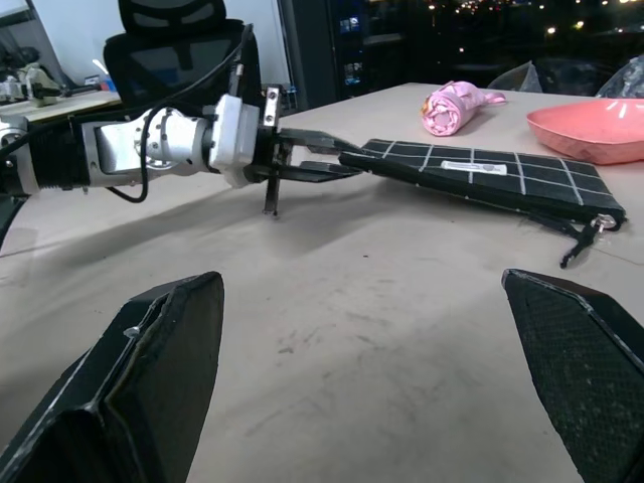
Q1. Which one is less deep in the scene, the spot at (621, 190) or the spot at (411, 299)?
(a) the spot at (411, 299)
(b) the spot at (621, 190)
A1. a

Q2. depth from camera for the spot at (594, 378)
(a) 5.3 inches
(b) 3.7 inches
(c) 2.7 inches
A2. c

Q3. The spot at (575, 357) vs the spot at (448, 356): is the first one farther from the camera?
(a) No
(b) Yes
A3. a

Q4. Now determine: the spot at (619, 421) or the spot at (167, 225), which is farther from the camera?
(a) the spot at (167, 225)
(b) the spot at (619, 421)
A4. a

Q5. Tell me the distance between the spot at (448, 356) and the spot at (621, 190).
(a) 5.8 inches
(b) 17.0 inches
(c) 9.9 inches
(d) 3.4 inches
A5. c

